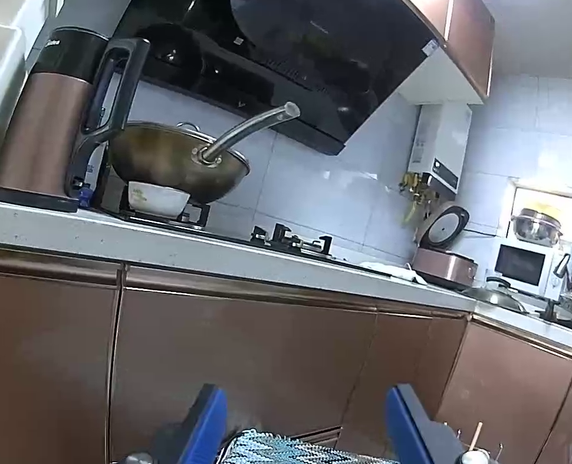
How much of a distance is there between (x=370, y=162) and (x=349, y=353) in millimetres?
1001

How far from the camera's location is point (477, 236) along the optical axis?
5.661 feet

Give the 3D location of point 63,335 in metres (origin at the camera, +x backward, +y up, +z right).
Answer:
(-0.392, -0.120, -0.292)

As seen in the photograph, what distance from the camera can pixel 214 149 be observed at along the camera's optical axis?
0.613 meters

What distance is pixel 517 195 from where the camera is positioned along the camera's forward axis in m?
1.667

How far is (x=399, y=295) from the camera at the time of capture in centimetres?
82.1

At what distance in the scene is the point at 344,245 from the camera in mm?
1505

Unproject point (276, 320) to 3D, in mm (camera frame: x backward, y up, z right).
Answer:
(-611, -152, -17)

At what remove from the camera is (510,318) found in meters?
1.041

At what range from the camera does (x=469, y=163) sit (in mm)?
1845

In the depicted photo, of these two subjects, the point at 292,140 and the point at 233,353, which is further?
the point at 292,140

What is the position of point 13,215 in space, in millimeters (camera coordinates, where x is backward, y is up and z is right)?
(-338, 36, -319)

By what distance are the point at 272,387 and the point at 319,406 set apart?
16.1cm

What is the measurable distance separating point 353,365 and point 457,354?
0.623m

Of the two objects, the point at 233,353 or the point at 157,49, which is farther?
the point at 157,49

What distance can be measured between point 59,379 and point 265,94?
934 millimetres

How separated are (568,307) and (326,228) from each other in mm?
1157

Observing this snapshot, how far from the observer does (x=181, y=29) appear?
0.797m

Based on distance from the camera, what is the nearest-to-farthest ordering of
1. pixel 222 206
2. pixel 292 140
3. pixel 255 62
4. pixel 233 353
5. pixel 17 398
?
1. pixel 17 398
2. pixel 233 353
3. pixel 255 62
4. pixel 222 206
5. pixel 292 140

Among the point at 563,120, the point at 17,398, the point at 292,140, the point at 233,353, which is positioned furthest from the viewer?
the point at 563,120

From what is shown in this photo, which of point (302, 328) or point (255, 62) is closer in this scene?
point (302, 328)

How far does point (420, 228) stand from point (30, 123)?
169.5cm

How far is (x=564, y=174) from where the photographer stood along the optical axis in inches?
56.87
